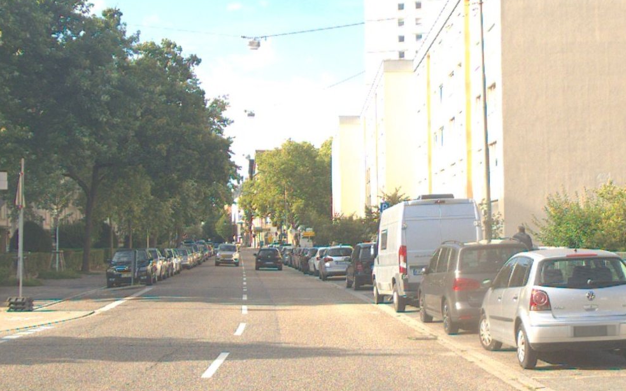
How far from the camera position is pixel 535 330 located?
12694mm

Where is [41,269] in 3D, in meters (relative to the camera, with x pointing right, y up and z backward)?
(-13.02, -3.39, -50.05)

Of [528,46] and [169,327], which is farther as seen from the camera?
[528,46]

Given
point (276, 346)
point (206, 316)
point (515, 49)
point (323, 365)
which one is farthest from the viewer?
point (515, 49)

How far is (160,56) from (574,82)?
73.8 ft

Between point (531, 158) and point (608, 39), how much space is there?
6.54 meters

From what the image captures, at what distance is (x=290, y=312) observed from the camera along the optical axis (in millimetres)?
23948

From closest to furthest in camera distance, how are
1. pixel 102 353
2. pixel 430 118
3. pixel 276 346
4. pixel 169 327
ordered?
pixel 102 353, pixel 276 346, pixel 169 327, pixel 430 118

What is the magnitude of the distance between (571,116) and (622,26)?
189 inches

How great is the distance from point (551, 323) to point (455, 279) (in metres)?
5.58

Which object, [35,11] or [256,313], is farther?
[35,11]

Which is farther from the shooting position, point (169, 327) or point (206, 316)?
point (206, 316)

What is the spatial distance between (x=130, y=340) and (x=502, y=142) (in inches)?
1362

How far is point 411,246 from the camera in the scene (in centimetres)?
2366

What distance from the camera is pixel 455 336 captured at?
17.9 metres

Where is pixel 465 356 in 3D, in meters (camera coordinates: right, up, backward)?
(2.21, -2.22, -14.72)

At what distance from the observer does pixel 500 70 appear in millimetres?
48721

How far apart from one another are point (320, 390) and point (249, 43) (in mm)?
29816

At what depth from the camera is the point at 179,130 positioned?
5379 cm

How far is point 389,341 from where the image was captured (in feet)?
55.8

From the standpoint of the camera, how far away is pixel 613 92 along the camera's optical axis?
4842 cm

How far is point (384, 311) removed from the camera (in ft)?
80.3

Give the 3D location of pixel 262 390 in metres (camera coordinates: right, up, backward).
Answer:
(-0.55, -1.99, -11.02)
